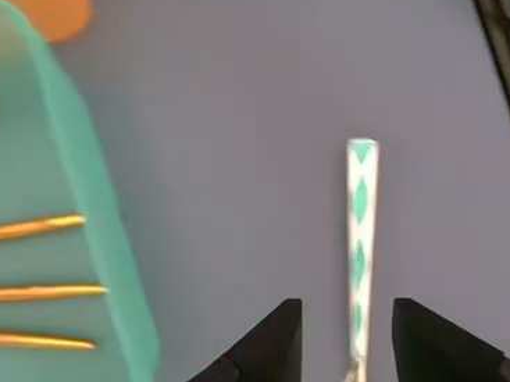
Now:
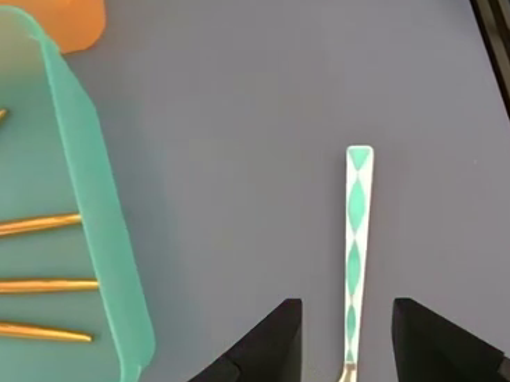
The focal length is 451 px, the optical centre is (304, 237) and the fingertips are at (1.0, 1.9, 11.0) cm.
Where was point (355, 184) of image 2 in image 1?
[359, 179]
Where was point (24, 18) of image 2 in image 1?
[10, 10]
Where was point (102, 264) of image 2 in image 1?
[104, 268]
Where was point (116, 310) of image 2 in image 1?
[121, 315]
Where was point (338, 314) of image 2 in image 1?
[342, 312]
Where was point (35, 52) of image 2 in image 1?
[21, 46]
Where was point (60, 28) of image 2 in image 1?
[44, 16]
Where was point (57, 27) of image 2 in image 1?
[41, 15]
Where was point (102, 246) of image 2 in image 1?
[101, 249]
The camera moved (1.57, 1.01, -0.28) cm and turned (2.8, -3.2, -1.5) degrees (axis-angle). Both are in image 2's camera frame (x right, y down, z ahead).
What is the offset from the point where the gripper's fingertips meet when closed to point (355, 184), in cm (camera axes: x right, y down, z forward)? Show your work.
In image 1: (359, 179)
Lens distortion: small
Corrected for the turn = (359, 179) rotated by (-2.8, 3.2, 1.5) degrees = (386, 203)
Parallax in x = 386 − 355 = 31 px
Pixels from centre = 386 − 304 = 82 px
Depth = (focal length × move right − pixels from centre × move ahead) / parallax = (451 × 1.57 − 82 × (-0.28)) / 31 = (708.07 − (-22.96)) / 31 = 731.03 / 31 = 23.6 cm
Right of the camera = (x − centre x) × depth / focal length = (355 − 304) × 23.6 / 451 = 2.7 cm
Down from the camera = (y − centre y) × depth / focal length = (184 − 237) × 23.6 / 451 = -2.8 cm
From the fingertips = (right, down, depth) − fingertips = (2.7, -2.8, 23.6) − (1.0, 1.9, 11.0) = (1.7, -4.7, 12.6) cm
Between the fingers? no
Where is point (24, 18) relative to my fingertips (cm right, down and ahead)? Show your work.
In image 1: (10, 10)
Lens distortion: small
Corrected for the turn = (10, 10) rotated by (-2.8, 3.2, 1.5) degrees = (56, 37)
Parallax in x = 56 − 24 = 32 px
Pixels from centre = 56 − 304 = -248 px
Depth = (focal length × move right − pixels from centre × move ahead) / parallax = (451 × 1.57 − (-248) × (-0.28)) / 32 = (708.07 − 69.44) / 32 = 638.63 / 32 = 20.0 cm
Right of the camera ≈ -12.6 cm
Down from the camera ≈ -9.9 cm
From the fingertips = (right, down, depth) − fingertips = (-12.6, -9.9, 20.0) − (1.0, 1.9, 11.0) = (-13.6, -11.8, 9.0) cm
Between the fingers? no
